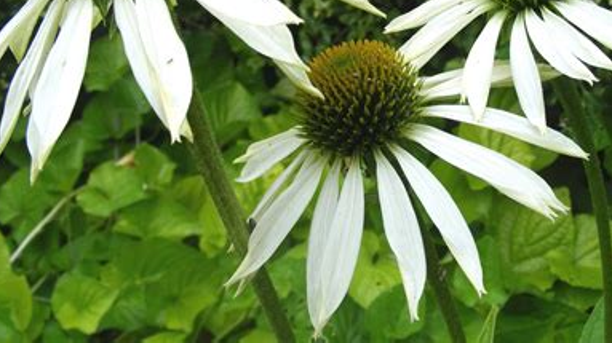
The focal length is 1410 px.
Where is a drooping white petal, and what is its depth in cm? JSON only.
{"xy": [61, 78], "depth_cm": 28.3}
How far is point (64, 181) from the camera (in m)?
0.59
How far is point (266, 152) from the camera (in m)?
0.32
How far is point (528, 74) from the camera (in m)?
0.31
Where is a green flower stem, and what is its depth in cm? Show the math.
Position in the image: (232, 209)
Edge pixels: (194, 91), (286, 340)
Span in pixels = √((286 − 194)² + (340 − 91)²) = 265 px
True span ≈ 5.5 cm
Depth = focal length × true span / span in pixels = 1410 × 5.5 / 265 = 29.3 cm
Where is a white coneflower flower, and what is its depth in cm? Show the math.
Position in the image: (382, 153)
Edge pixels: (251, 214), (561, 134)
Span in pixels = √((561 − 251)² + (214 − 134)²) = 320 px
True span ≈ 7.2 cm
Depth = focal length × true span / span in pixels = 1410 × 7.2 / 320 = 31.7 cm
